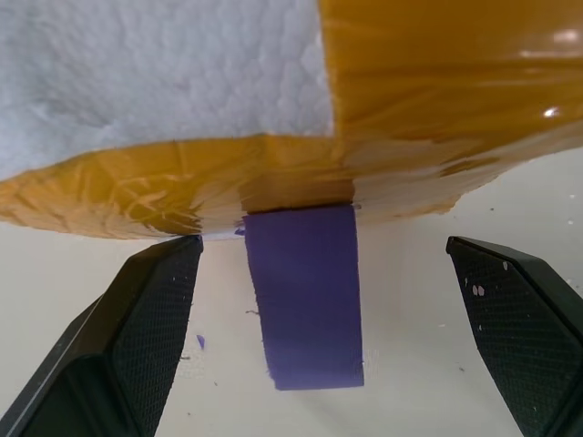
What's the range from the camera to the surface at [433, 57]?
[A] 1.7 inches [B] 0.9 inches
[A] 1.7 inches
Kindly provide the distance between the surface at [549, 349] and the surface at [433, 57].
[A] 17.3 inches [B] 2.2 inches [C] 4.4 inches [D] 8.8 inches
[B] 2.2 inches
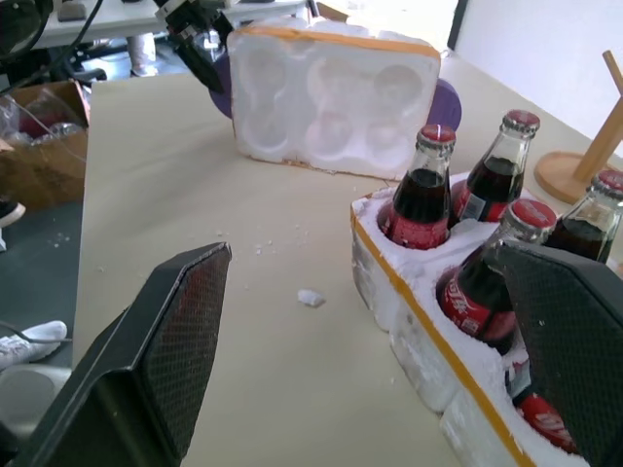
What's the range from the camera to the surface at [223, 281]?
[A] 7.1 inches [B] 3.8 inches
[B] 3.8 inches
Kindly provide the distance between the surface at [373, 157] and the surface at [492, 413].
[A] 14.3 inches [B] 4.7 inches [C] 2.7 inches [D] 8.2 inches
[A] 14.3 inches
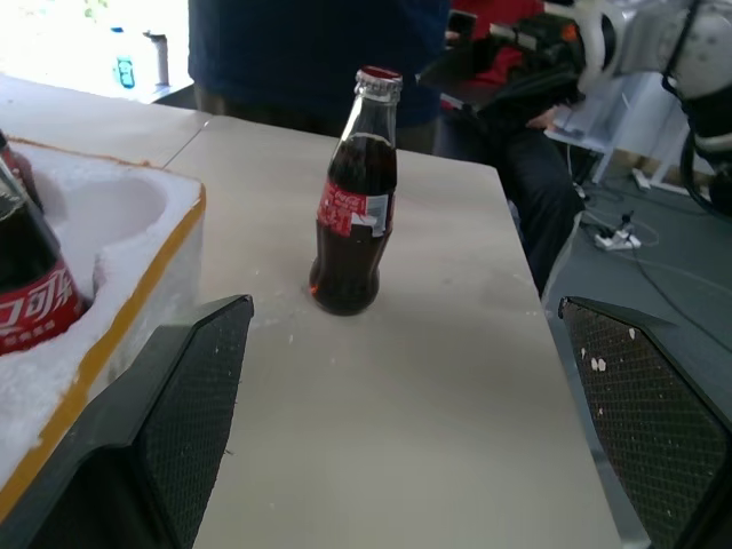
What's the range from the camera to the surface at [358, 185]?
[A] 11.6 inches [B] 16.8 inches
[A] 11.6 inches
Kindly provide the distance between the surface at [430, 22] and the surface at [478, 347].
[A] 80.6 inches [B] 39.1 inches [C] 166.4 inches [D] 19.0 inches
[D] 19.0 inches
